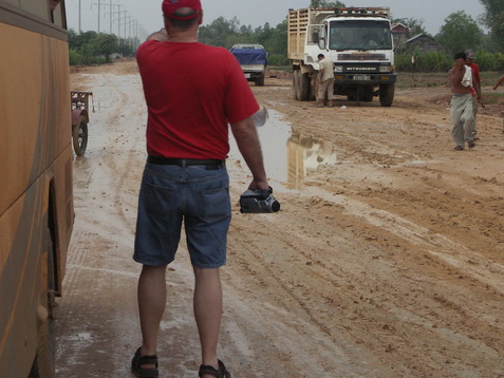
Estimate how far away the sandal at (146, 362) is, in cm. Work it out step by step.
Endpoints: (140, 347), (140, 377)
Physical size: about 14.6 cm
Size in pixels = 377 - 347 = 30 px
Focal length: about 1830 px
Distance = focal length * physical size / size in pixels = 1830 * 14.6 / 30 = 890.6 cm
